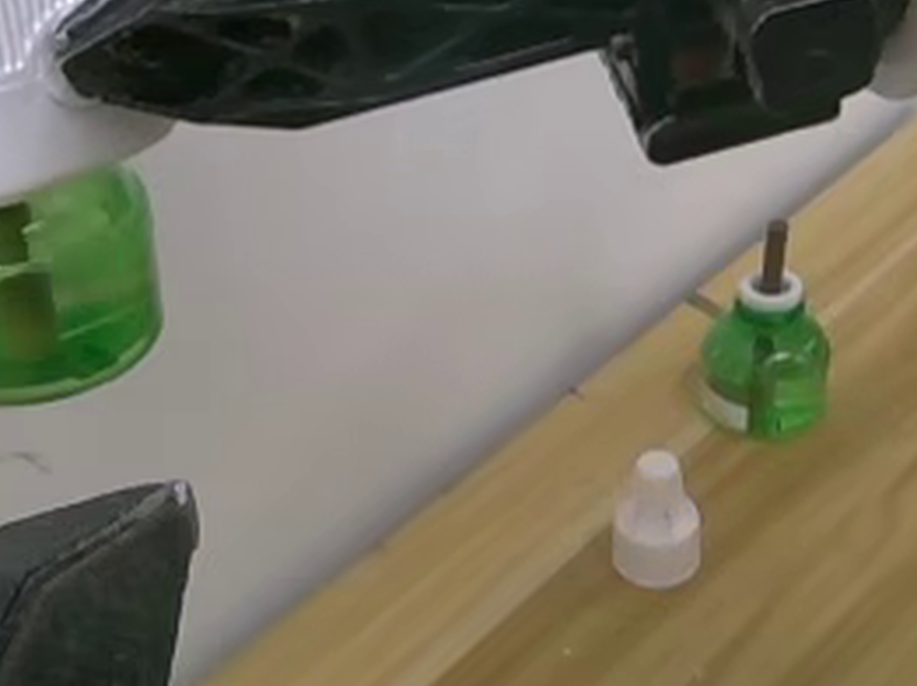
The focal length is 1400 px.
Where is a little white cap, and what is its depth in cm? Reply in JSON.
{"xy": [663, 530], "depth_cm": 41.7}
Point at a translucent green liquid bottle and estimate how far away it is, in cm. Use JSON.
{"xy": [22, 302], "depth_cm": 20.5}
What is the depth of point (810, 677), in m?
0.391
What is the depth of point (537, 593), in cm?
42.3
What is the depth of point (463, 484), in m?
0.465
